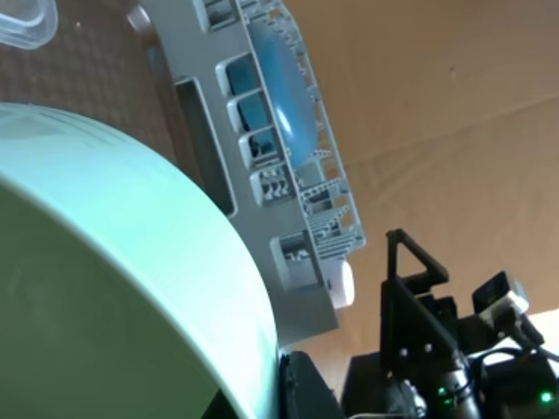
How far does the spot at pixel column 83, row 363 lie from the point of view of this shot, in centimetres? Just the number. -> 11.6
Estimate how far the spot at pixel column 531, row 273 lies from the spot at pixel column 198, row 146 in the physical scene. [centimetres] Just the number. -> 78.3
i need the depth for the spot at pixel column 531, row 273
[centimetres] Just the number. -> 99.0
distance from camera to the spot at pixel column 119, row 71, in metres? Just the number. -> 0.433
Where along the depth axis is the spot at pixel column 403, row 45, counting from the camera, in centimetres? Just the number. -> 101.1
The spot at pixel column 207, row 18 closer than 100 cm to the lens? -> Yes
